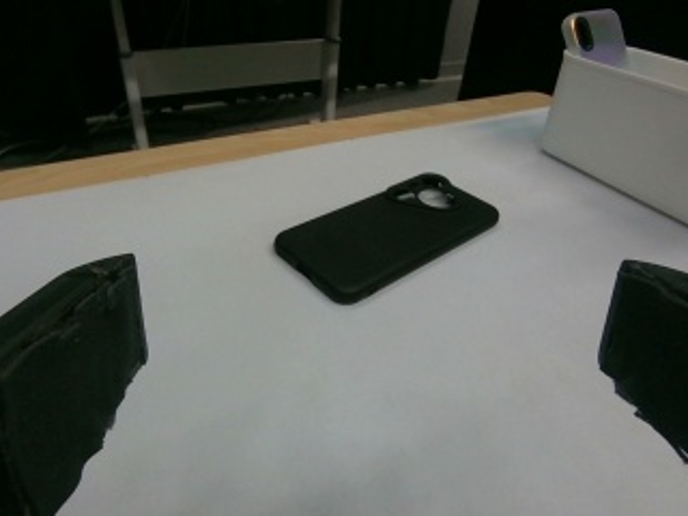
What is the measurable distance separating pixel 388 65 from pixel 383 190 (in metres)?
2.378

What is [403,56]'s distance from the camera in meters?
2.559

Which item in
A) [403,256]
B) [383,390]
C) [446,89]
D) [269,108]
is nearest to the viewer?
[383,390]

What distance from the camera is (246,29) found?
1.820 m

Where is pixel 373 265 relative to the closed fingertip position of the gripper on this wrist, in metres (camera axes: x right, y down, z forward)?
(0.012, -0.003, 0.178)

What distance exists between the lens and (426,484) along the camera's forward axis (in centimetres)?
19.3

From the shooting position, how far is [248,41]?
1.873 m

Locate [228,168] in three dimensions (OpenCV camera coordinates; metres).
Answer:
(-0.099, -0.077, 0.400)

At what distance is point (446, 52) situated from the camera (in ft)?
9.008

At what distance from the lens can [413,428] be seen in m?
0.213

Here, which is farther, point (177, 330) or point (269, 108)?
point (269, 108)

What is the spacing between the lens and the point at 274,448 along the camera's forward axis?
19.9 centimetres

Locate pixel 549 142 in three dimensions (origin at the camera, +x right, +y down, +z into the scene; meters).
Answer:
(0.201, -0.113, 0.464)

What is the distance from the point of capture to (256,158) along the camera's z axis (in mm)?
419

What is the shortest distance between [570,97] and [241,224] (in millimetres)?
321

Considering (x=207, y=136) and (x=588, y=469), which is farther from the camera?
(x=207, y=136)

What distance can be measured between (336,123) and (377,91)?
84.67 inches

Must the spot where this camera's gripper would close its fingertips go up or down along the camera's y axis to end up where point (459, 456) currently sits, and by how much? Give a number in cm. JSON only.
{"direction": "down", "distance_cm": 7.9}

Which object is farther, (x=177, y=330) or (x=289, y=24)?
(x=289, y=24)

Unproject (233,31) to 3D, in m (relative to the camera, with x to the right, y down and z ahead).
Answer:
(-0.432, -0.884, 1.800)

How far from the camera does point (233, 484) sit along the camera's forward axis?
7.31 inches

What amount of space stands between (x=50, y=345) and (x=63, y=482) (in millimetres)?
20

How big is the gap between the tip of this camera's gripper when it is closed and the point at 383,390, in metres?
0.129

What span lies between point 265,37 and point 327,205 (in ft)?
5.843

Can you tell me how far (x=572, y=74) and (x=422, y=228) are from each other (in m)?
0.227

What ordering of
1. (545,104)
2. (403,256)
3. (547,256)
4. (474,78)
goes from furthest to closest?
1. (474,78)
2. (545,104)
3. (547,256)
4. (403,256)

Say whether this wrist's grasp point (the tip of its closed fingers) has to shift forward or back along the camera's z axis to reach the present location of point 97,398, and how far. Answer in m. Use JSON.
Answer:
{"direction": "back", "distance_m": 0.042}
